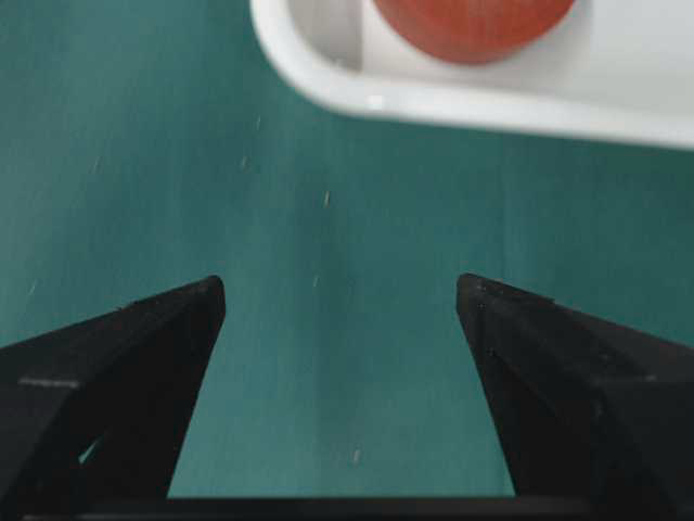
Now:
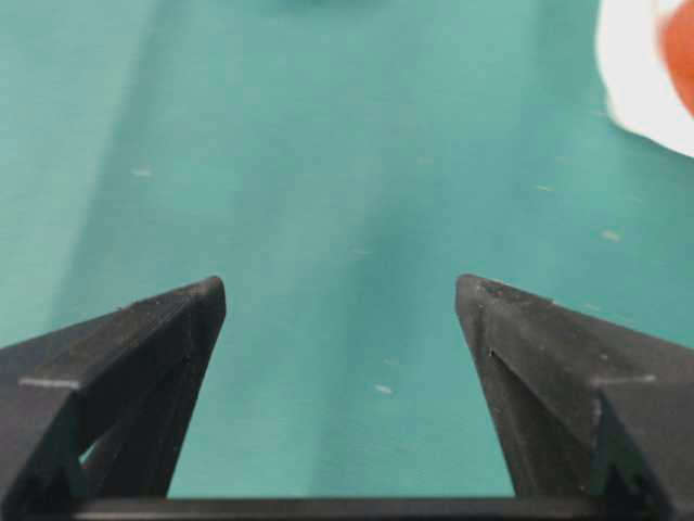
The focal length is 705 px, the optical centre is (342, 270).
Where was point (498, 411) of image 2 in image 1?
on the gripper
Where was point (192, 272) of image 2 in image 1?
out of view
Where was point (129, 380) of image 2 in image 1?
on the gripper
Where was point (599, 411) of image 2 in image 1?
on the gripper
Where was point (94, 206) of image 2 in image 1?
out of view
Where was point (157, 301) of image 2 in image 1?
on the gripper
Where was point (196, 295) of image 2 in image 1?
on the gripper
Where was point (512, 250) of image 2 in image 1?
[224, 243]
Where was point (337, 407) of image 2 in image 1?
hidden
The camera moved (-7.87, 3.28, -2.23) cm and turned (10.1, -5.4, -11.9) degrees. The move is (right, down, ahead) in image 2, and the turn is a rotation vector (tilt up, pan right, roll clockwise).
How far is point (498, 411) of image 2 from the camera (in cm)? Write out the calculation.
Match in image 1: it moves with the camera, so can't triangulate
Depth ≈ 13.1 cm
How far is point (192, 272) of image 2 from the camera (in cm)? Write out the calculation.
Match in image 1: out of view, so can't triangulate
Depth ≈ 22.6 cm
